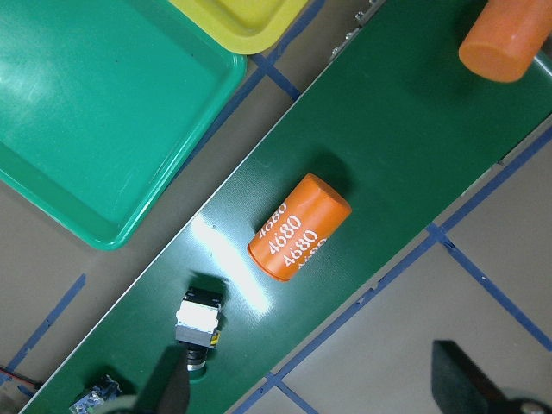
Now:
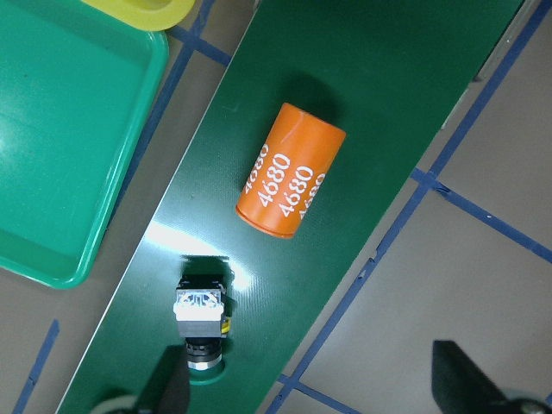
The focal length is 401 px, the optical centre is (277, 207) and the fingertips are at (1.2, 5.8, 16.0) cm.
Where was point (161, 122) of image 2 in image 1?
[221, 129]
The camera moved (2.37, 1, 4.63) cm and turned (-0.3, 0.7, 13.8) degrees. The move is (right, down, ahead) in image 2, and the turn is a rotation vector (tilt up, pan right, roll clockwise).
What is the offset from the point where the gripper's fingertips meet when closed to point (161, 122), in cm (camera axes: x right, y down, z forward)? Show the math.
Match in image 1: (221, 129)
Lens distortion: small
Without the rotation = (221, 129) rotated by (0.3, -0.7, -13.8) degrees = (199, 143)
Disparity in x = 199 - 161 = 38 px
Pixels from centre = 199 - 277 = -78 px
Depth = (focal length × move right - pixels from centre × move ahead) / disparity = (401 × 2.37 - (-78) × 4.63) / 38 = (950.37 - (-361.14)) / 38 = 1311.51 / 38 = 34.5 cm
Right of the camera = (x - centre x) × depth / focal length = (161 - 277) × 34.5 / 401 = -10.0 cm
Down from the camera = (y - centre y) × depth / focal length = (122 - 207) × 34.5 / 401 = -7.3 cm
From the fingertips = (right, down, depth) - fingertips = (-10.0, -7.3, 34.5) - (1.2, 5.8, 16.0) = (-11.2, -13.1, 18.5) cm
Between the fingers? no
